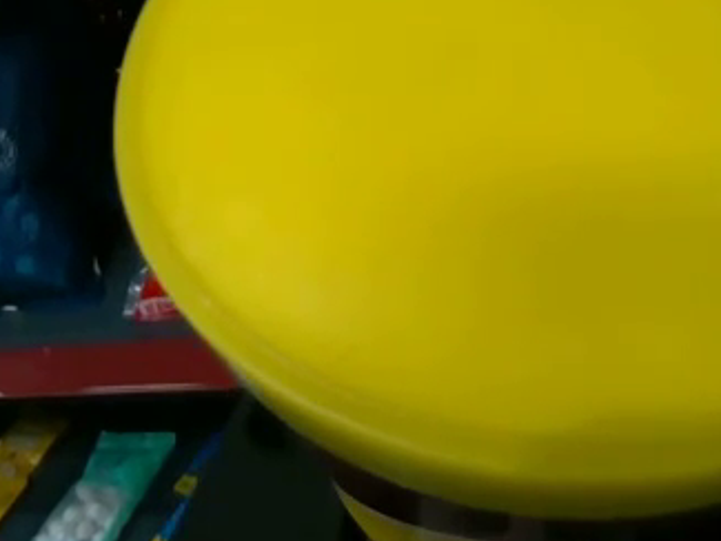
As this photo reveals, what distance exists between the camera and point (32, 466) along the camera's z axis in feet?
3.532

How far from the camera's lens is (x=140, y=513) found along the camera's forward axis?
36.80 inches

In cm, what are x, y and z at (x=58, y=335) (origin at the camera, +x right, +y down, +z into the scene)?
(-23.4, 5.2, 59.7)

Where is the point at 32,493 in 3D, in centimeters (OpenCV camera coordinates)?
(-44.5, 30.6, 104.5)

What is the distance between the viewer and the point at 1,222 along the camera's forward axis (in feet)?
2.073

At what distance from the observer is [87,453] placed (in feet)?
3.451

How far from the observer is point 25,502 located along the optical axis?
1040mm

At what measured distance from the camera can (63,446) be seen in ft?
3.561

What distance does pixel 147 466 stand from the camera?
97.1cm

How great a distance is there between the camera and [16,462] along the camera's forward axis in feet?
3.585

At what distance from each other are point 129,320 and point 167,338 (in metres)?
0.054

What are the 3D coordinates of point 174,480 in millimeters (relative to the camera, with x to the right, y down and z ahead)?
(-232, 267, 949)

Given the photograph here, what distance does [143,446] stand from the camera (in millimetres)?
998
